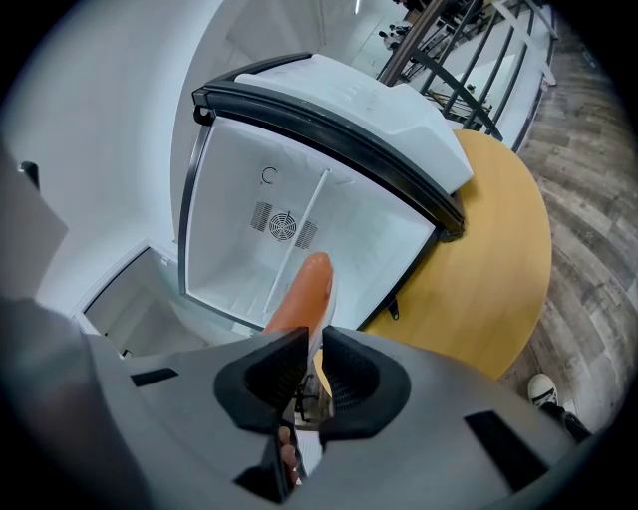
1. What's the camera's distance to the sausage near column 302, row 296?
I'd say 13.2cm.
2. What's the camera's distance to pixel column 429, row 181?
I'd say 17.3cm.
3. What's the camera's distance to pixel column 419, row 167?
I'd say 17.0cm.
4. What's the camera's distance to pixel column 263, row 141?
I'd say 21.6cm.
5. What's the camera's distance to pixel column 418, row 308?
I'd say 25.6cm.
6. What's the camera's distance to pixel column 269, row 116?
I'd say 14.8cm.
